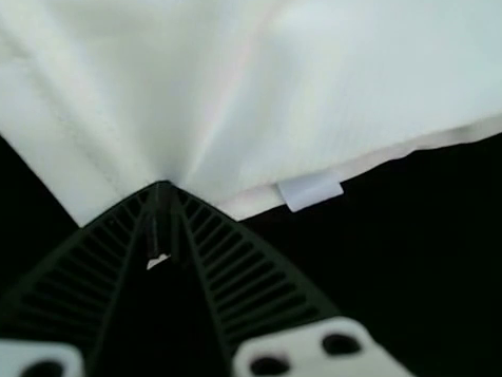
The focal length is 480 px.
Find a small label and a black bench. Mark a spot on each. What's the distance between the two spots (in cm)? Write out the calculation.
Small label: at (311, 191), depth ≈ 15.9 cm
Black bench: at (475, 234), depth ≈ 16.6 cm
Gap across the image ≈ 6.0 cm
Depth gap = 16.6 − 15.9 = 0.7 cm
Straight-line distance = √(gap across the image² + depth gap²) = √(6.0² + 0.7²) = 6.0 cm
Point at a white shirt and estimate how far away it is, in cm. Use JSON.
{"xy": [232, 33], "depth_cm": 14.2}
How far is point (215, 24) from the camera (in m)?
0.14
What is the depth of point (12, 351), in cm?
7.7
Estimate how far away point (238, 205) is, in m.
0.16
